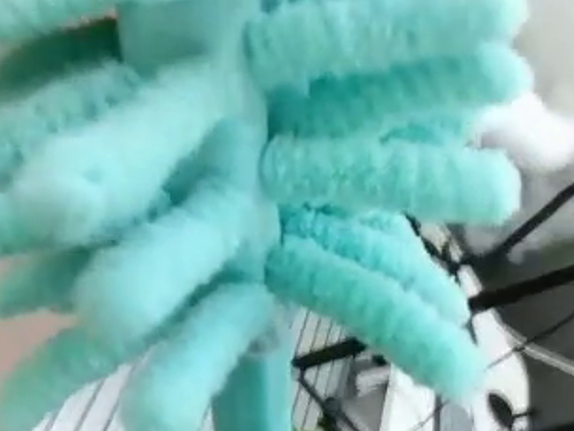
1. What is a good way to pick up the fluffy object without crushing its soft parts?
Grip it by its smooth central stem rather than by the soft, fluffy fingers.
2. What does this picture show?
A close-up of a teal, fluffy duster-like object with many soft fingers, in front of a blurry background with thin black bars and a white slatted surface.
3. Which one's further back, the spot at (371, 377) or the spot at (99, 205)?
spot at (371, 377)
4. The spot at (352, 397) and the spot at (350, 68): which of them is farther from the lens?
spot at (352, 397)
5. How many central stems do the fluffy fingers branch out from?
The fluffy fingers branch out from one central stem.
